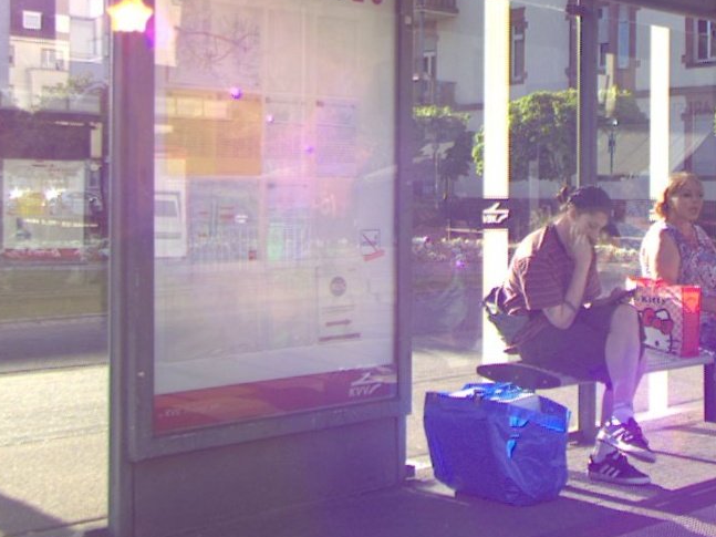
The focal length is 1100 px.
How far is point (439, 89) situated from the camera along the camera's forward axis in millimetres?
46857

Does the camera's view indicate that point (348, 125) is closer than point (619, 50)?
Yes

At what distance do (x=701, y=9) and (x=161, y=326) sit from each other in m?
3.75

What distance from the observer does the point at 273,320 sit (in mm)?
4353

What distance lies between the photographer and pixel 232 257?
13.9 ft

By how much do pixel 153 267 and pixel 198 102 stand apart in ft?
2.02

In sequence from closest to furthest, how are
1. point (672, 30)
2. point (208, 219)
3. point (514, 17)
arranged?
point (208, 219) < point (514, 17) < point (672, 30)

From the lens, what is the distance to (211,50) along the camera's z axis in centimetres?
404

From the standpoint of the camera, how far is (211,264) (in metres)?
4.17

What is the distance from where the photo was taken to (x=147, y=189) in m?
3.87

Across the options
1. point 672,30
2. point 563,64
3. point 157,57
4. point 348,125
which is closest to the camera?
point 157,57

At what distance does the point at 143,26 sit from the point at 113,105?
30cm

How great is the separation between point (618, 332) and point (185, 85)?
6.57 ft

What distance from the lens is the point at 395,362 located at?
8994mm

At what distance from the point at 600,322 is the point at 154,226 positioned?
1.95m

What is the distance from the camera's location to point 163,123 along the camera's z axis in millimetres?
3946

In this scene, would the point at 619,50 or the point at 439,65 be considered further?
the point at 439,65

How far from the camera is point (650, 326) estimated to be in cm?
480

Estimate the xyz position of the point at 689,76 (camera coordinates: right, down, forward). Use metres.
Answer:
(11.46, -6.35, 37.30)

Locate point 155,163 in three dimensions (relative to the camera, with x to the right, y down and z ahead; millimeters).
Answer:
(-713, -359, 3868)

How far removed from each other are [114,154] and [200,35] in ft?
1.71

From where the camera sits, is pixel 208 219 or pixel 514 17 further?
pixel 514 17

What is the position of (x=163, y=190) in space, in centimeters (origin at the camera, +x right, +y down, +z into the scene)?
(-70, -27, 395)
